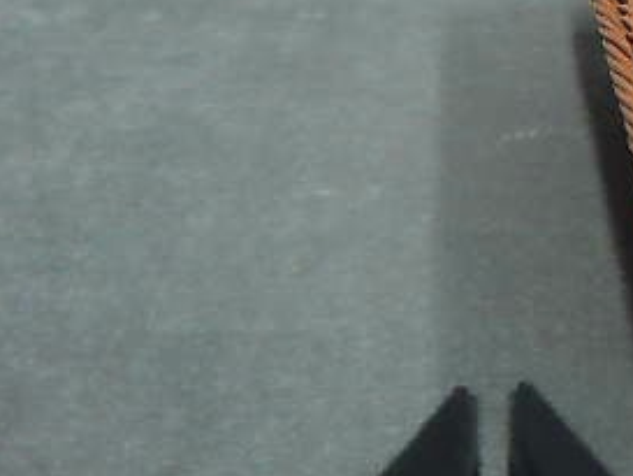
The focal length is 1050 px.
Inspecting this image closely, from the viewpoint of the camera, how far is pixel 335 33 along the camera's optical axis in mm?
490

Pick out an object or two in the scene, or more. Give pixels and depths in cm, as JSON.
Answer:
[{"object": "grey tabletop", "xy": [202, 210], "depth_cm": 38.1}]

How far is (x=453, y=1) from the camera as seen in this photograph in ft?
1.677

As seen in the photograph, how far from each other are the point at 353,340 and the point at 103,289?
0.276ft

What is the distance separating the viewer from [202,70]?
468 millimetres

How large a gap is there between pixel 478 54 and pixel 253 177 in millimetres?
129

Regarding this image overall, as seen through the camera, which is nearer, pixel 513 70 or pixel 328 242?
pixel 328 242

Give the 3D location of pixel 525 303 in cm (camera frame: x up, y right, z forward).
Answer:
(-2.0, 6.4, 32.2)

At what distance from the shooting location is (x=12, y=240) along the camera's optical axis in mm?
375

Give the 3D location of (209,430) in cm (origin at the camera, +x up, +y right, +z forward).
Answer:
(-5.1, -2.7, 29.5)

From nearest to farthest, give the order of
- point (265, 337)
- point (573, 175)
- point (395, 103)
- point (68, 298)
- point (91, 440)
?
point (91, 440)
point (265, 337)
point (68, 298)
point (573, 175)
point (395, 103)

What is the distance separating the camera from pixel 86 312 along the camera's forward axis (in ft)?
1.118

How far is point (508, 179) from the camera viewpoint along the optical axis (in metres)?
0.378

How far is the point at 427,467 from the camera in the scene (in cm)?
10.2

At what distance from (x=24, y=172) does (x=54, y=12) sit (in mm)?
147

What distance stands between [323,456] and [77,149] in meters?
0.189

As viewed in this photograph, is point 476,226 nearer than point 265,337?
No

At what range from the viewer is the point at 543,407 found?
11.4cm
